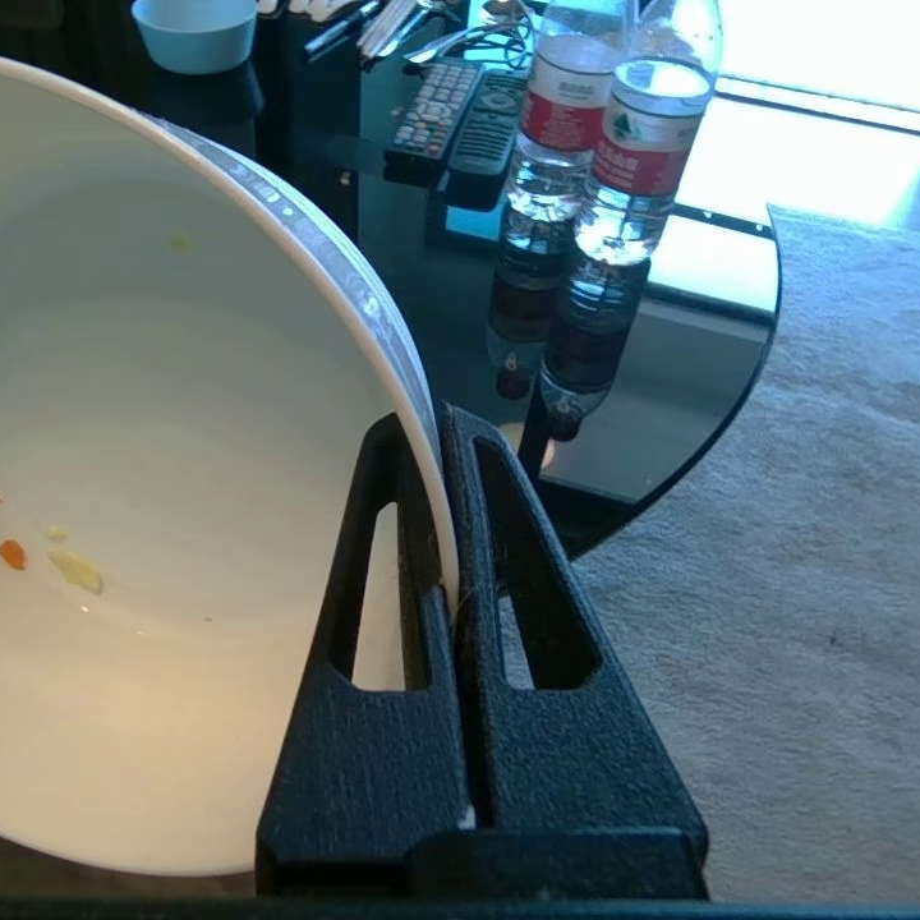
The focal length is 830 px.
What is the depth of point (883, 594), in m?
0.928
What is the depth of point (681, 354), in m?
0.542
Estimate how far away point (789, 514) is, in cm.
99.8
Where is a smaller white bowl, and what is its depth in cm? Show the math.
Location: (192, 42)
Endpoints: (142, 37), (253, 37)
Apparent span = 253 - 142 = 111 px
Real span ~ 10.6 cm
Depth = focal length * real span / apparent span = 830 * 10.6 / 111 = 79.3 cm
